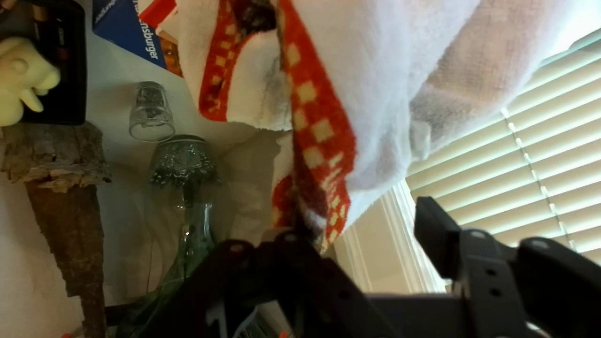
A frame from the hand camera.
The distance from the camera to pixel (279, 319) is 49 cm.
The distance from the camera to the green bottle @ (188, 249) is 49 cm.
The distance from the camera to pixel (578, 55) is 34 cm.
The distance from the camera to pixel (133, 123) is 40 cm.
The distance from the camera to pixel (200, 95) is 21 cm.
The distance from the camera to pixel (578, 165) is 34 cm.
